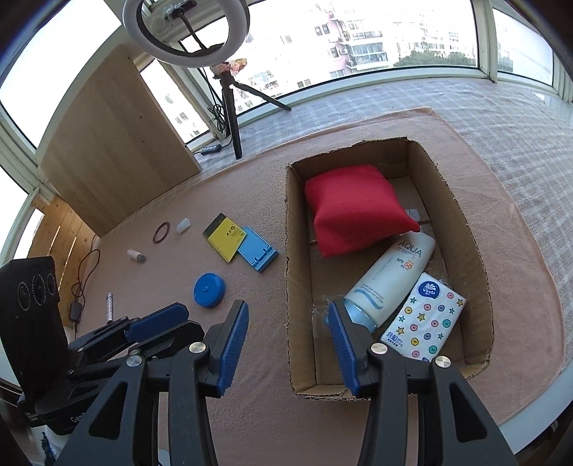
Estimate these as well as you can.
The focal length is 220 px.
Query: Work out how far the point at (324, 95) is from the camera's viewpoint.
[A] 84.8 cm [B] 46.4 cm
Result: [B]
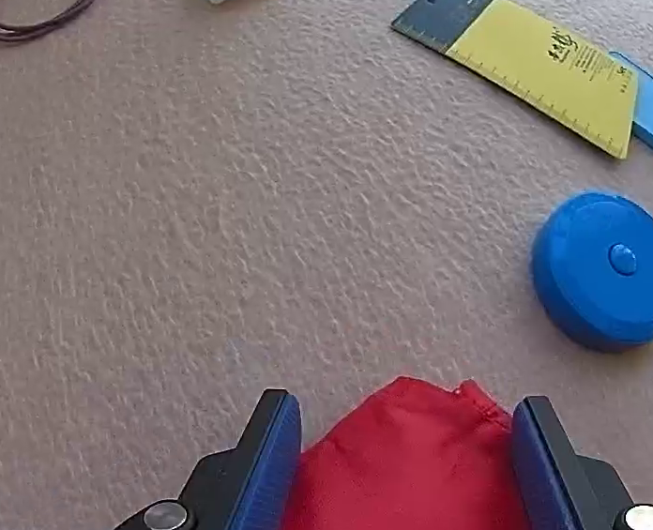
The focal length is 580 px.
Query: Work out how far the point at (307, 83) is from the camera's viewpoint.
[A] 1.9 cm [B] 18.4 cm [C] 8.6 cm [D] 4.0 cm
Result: [B]
